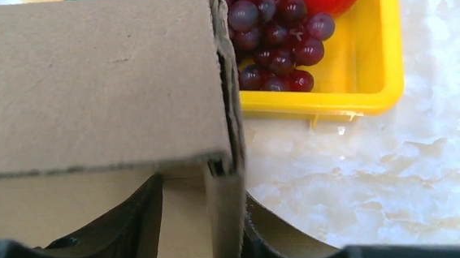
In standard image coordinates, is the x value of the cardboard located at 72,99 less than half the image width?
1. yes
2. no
1

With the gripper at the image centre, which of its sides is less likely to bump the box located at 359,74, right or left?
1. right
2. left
2

